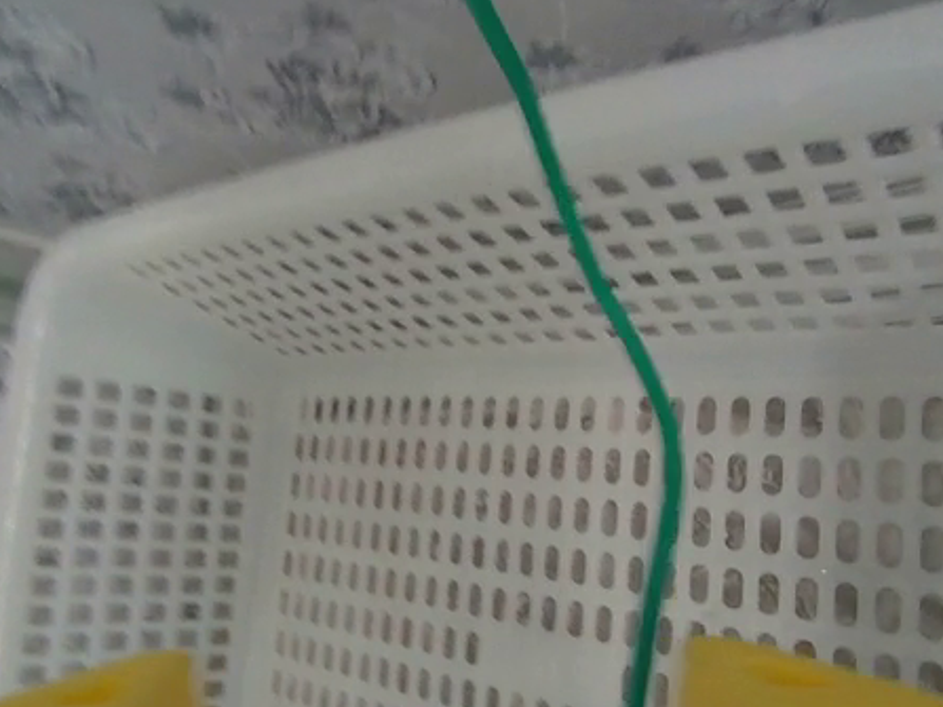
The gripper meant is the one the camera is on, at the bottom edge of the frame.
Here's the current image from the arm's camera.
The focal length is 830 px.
Forward distance along the tool axis, fingertips to the white basket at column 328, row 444?
Roughly 22.0 centimeters ahead of the tips.
Sideways move to line up with the white basket, please.
4.0 centimeters left, more or less.
